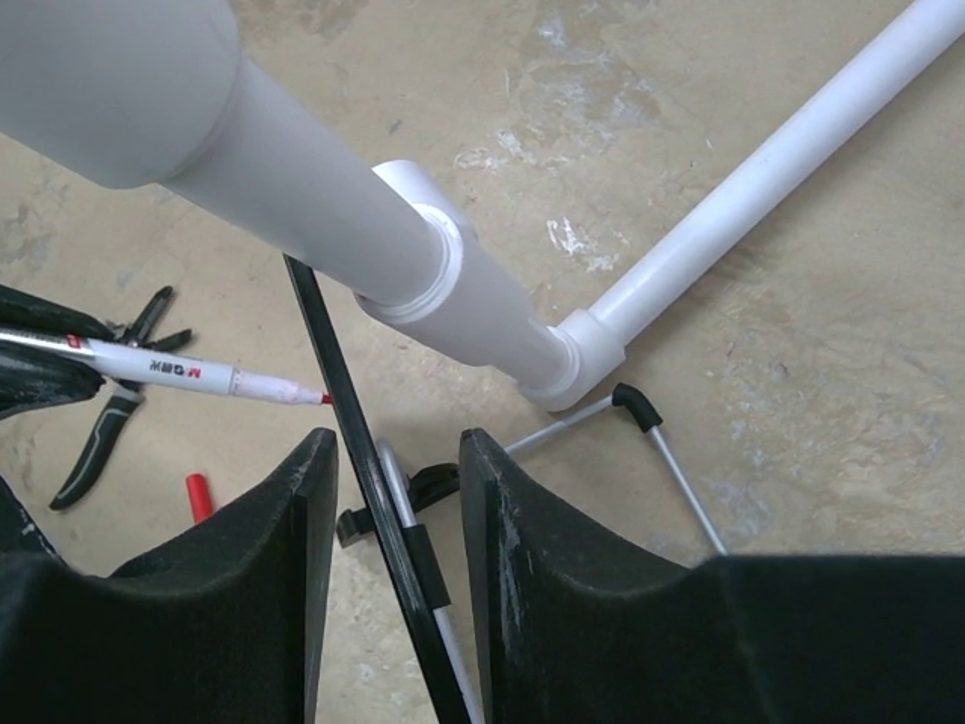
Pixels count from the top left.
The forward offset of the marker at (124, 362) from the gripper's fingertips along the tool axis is 0.05 meters.
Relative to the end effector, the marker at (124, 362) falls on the left.
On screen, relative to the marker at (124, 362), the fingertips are lower.
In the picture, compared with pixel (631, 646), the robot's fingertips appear higher.
